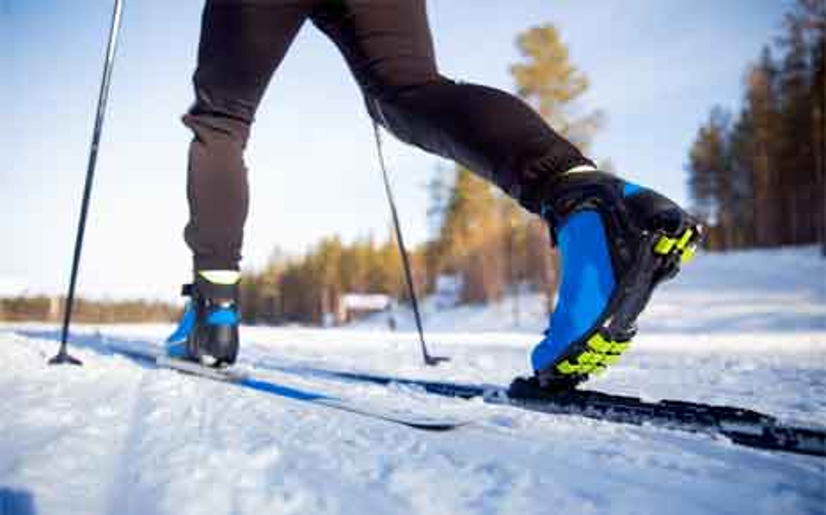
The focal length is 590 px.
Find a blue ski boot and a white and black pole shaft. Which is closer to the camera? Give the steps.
Blue ski boot: pixel (603, 272), depth ≈ 67.4 cm
White and black pole shaft: pixel (404, 256), depth ≈ 155.1 cm
Comparison: 67.4 < 155.1
Closer: blue ski boot
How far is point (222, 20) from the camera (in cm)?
93.5
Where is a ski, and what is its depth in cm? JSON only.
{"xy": [292, 391], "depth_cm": 83.4}
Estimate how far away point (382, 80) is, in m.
0.883
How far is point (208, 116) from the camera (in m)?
1.045
